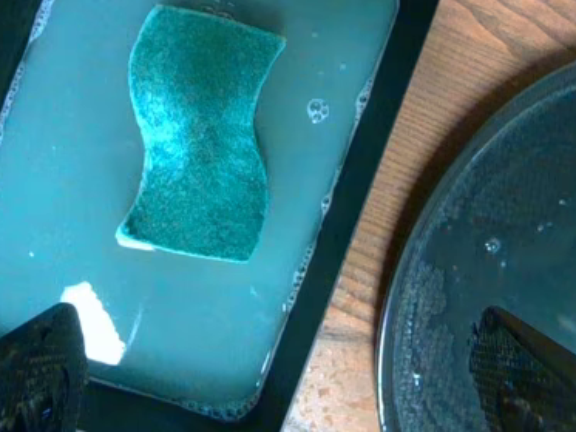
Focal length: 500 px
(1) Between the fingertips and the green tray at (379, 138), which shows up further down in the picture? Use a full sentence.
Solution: The fingertips are further down in the picture.
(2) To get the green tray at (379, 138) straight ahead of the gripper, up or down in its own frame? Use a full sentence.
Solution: In the end effector's frame, pointing straight at the green tray at (379, 138) requires the gripper to move down.
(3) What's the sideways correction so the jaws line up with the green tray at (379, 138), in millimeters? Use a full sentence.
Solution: The side offset from the fingertips to the green tray at (379, 138) works out to 52 mm right.
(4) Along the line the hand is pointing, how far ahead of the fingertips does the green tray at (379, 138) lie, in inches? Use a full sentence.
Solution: Ignoring sideways offset, the green tray at (379, 138) is ahead of the fingertips along the gripper's axis by 6.5 in.
